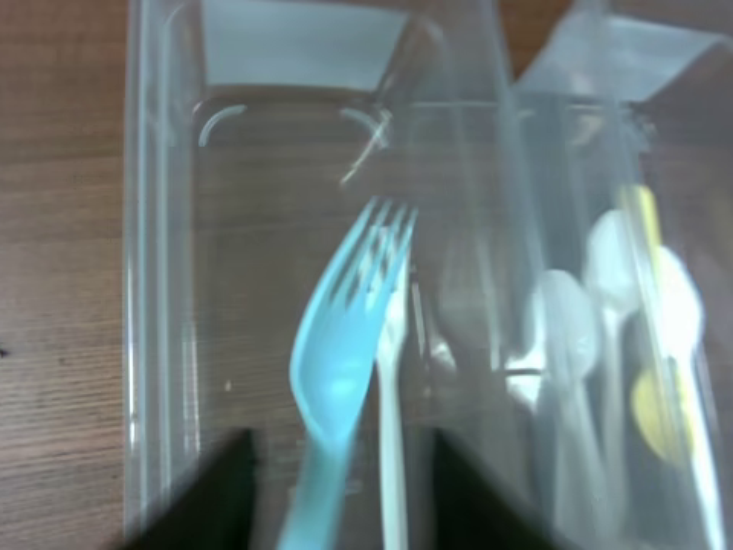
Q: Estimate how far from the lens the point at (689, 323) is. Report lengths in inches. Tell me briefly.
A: The camera sees the point at (689, 323) at a depth of 11.7 inches.
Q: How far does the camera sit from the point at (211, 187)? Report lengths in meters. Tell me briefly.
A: The z-distance from the camera to the point at (211, 187) is 0.249 meters.
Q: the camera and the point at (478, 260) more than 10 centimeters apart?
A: yes
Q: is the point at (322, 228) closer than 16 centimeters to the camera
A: no
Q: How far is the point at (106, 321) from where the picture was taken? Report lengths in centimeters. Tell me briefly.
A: Relative to the camera, the point at (106, 321) sits at a depth of 22.2 centimeters.
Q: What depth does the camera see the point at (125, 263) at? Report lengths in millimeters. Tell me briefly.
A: The point at (125, 263) appears at a camera distance of 230 millimeters.
